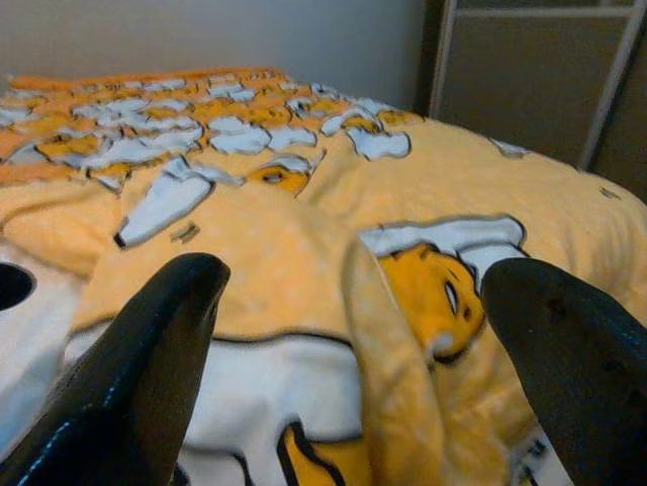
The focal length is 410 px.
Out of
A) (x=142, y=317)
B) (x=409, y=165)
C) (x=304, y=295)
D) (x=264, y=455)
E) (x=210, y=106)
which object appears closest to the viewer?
(x=142, y=317)

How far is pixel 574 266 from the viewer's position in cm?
42.2

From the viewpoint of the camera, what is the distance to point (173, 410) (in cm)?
7.3

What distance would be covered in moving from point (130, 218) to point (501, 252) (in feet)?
1.169

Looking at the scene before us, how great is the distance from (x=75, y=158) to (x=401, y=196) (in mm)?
493

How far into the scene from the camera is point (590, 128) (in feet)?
3.667

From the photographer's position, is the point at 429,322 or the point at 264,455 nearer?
the point at 264,455

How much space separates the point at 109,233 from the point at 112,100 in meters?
0.754

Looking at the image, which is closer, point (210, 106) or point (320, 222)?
point (320, 222)

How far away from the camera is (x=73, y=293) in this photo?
344 millimetres

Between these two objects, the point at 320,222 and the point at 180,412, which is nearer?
the point at 180,412

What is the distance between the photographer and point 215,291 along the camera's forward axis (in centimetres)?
9.7

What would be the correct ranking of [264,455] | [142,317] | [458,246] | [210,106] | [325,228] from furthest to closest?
[210,106], [458,246], [325,228], [264,455], [142,317]

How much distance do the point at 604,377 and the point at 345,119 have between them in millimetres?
715

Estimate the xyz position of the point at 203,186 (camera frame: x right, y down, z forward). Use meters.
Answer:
(-0.112, -0.051, 0.391)

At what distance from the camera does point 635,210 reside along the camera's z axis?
1.660 ft

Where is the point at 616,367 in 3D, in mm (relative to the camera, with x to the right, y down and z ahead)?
(45, 20, 63)

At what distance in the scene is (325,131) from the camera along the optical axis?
0.711 meters

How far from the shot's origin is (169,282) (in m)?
0.082

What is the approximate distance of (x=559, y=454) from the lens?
0.257ft

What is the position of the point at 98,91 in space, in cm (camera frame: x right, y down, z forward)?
(-58.2, -38.7, 107.0)

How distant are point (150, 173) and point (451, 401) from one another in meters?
0.395

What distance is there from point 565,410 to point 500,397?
12.31 inches
